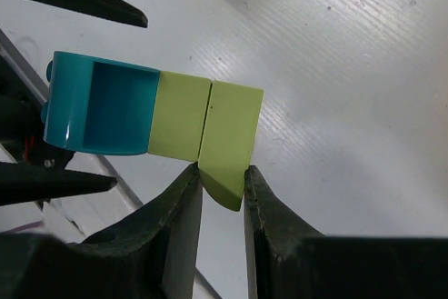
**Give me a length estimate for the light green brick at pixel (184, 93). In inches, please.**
1.2 in

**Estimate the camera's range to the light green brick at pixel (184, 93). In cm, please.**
13.3 cm

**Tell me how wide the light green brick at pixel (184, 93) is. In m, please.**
0.019 m

